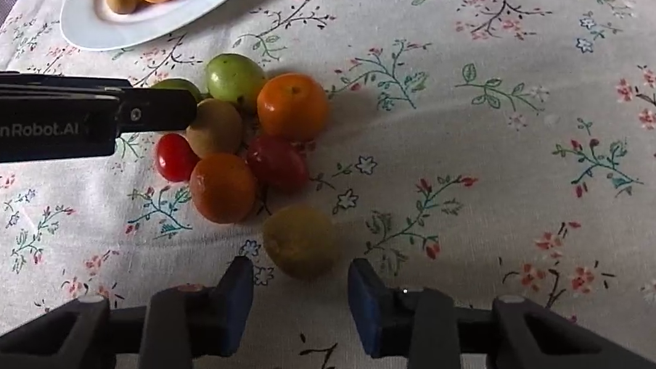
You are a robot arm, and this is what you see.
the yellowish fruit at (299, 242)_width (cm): 3
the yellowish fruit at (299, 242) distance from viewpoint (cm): 17
